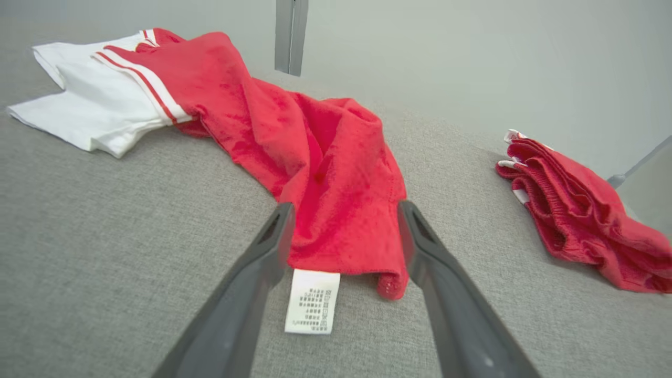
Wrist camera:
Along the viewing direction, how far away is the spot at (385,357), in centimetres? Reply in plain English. The distance from the camera to the spot at (385,357) is 14.3 cm.
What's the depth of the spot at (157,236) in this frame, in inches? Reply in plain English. The range from the camera to the spot at (157,236) is 6.4 in.
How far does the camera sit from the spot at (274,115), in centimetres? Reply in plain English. The range from the camera to the spot at (274,115) is 21.8 cm.
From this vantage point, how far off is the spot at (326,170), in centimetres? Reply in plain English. From the lens, the spot at (326,170) is about 17.8 cm away.
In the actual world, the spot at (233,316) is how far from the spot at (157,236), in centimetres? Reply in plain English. The spot at (233,316) and the spot at (157,236) sit about 13.2 cm from each other.
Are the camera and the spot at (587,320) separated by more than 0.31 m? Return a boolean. False
